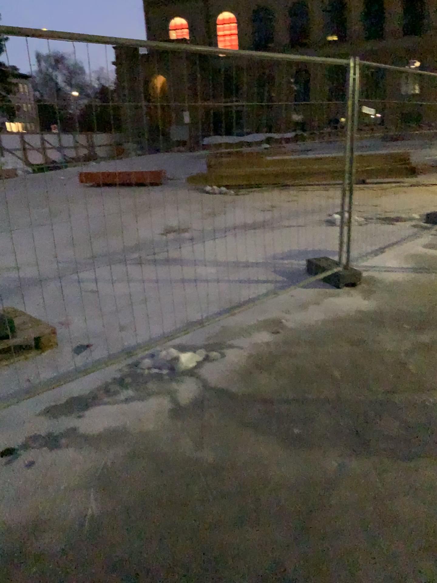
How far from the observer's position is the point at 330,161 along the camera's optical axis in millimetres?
4082

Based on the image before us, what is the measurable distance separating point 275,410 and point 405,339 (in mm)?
1314

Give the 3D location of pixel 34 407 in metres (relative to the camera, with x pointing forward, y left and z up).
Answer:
(2.77, 1.05, -0.70)

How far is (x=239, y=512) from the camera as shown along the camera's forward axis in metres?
1.94

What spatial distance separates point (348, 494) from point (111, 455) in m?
1.10

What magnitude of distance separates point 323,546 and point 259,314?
232 cm

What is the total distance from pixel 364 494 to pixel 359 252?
121 inches

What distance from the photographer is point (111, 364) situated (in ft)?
10.5

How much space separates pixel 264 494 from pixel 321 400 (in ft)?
2.65

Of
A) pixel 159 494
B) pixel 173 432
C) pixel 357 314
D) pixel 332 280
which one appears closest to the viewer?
pixel 159 494

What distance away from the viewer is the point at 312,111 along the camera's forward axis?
3789mm

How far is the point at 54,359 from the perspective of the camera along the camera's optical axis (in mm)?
3252

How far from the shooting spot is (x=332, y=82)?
12.7 feet

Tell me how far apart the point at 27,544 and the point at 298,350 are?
2.03 metres

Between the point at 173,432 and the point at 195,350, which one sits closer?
the point at 173,432

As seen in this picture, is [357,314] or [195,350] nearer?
[195,350]

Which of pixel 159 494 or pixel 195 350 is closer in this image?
pixel 159 494

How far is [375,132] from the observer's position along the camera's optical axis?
4.56 meters

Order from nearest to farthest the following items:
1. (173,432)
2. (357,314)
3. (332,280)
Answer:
(173,432) < (357,314) < (332,280)

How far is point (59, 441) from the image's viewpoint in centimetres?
245

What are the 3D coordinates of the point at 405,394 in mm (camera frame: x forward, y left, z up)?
(2730, -1058, -614)

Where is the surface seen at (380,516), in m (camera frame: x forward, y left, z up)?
(1.88, -0.63, -0.90)

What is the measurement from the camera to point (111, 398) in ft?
9.34
